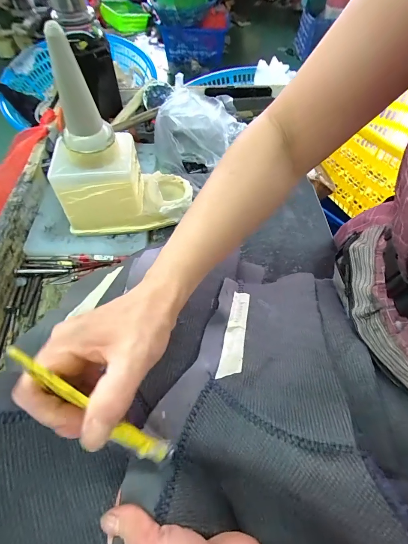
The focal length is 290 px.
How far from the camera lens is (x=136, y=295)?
0.207 metres

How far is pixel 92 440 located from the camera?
0.493 ft

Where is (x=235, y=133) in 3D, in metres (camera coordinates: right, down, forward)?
(0.064, -0.286, 0.604)

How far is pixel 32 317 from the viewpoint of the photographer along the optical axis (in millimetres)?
456

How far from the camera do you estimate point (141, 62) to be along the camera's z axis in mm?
1068

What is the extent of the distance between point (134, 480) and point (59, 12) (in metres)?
0.746

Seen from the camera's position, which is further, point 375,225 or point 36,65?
point 36,65

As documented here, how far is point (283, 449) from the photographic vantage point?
199mm

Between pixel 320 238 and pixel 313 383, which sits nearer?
pixel 313 383

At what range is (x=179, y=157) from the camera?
0.557m

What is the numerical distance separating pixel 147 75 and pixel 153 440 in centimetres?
126.1

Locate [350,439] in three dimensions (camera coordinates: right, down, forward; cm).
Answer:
(9.5, 10.9, 18.9)

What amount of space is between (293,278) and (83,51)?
58.7 centimetres

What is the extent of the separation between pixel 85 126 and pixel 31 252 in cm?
23.8

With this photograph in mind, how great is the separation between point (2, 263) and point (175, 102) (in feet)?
1.280

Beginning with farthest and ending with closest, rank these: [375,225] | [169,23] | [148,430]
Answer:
[169,23] → [375,225] → [148,430]

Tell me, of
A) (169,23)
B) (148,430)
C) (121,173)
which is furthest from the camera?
(169,23)

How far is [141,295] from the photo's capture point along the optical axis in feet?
0.679

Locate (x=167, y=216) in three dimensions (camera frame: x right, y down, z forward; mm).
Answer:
(-62, -95, 497)

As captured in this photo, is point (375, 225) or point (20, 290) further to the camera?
point (20, 290)

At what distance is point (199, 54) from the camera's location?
239.9 cm

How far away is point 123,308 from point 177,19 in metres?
2.833

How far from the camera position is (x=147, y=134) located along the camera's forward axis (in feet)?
2.077
